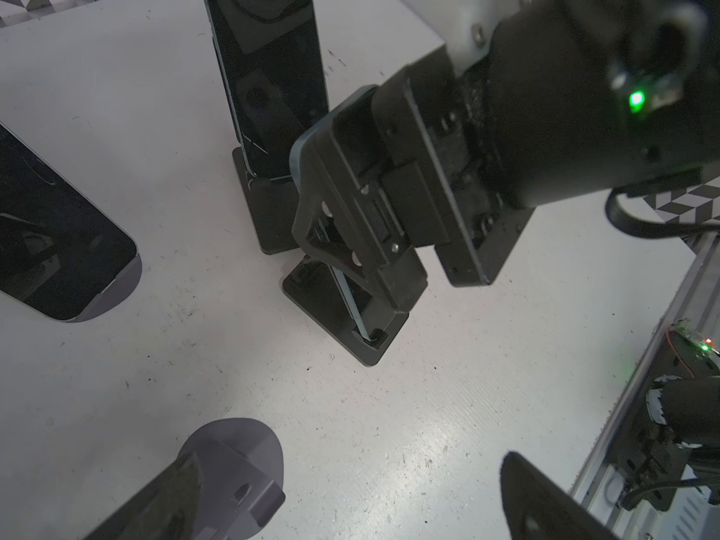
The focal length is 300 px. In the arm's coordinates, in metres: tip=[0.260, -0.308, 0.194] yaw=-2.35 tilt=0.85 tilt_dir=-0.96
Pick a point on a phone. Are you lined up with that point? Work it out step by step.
Phone: pixel (265, 32)
Where the gripper would land if it went straight down: (295, 429)
Gap right in the image ≈ -0.044 m
Gap up in the image ≈ 0.248 m
Image right, in the arm's axes = (cos(yaw), sin(yaw)) = (cos(-2.35), sin(-2.35)) = (-0.703, -0.711)
Image up, in the arm's axes = (-sin(yaw), cos(yaw)) = (0.711, -0.703)
Move = gap right × image right + gap up × image up = -0.044 × (-0.703, -0.711) + 0.248 × (0.711, -0.703) = (0.207, -0.143) m
Goal = tip + move = (0.260, -0.308) + (0.207, -0.143) = (0.467, -0.451) m
Length of the move = √(0.207² + (-0.143)²) = 0.252 m
Lined up (within 0.02 m)? 0.252 ≥ 0.02, so no
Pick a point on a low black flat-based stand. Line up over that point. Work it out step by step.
Low black flat-based stand: pixel (310, 287)
Where the gripper would land if it went straight down: (295, 429)
Gap right in the image ≈ 0.009 m
Gap up in the image ≈ 0.118 m
Image right, in the arm's axes = (cos(yaw), sin(yaw)) = (cos(-2.35), sin(-2.35)) = (-0.703, -0.711)
Image up, in the arm's axes = (-sin(yaw), cos(yaw)) = (0.711, -0.703)
Move = gap right × image right + gap up × image up = 0.009 × (-0.703, -0.711) + 0.118 × (0.711, -0.703) = (0.078, -0.089) m
Goal = tip + move = (0.260, -0.308) + (0.078, -0.089) = (0.338, -0.397) m
Length of the move = √(0.078² + (-0.089)²) = 0.118 m
Lined up before moving (within 0.02 m)? 0.118 ≥ 0.02, so no
